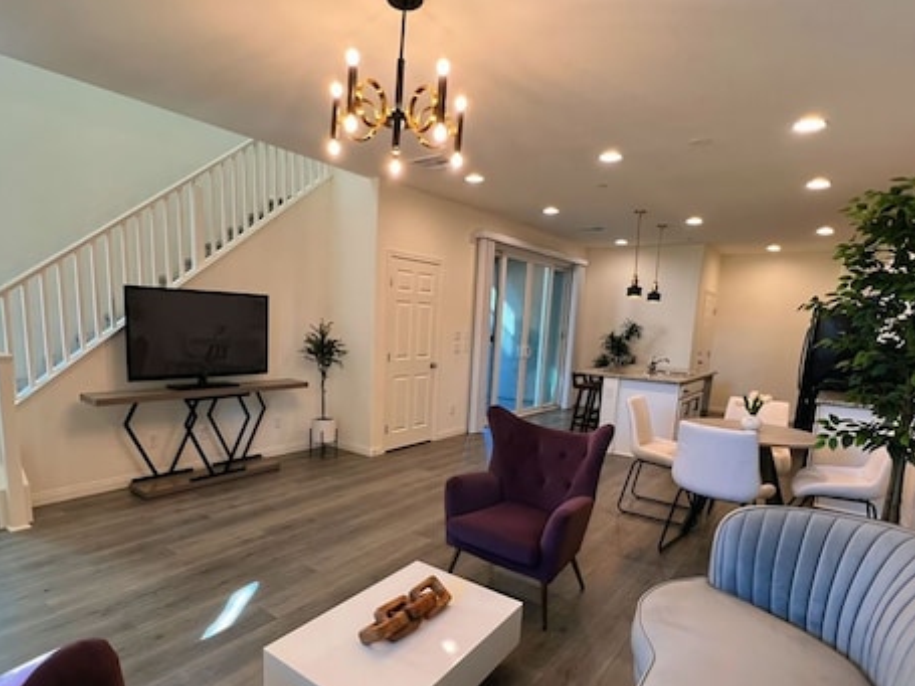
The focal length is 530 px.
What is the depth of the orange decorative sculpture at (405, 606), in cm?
197.3
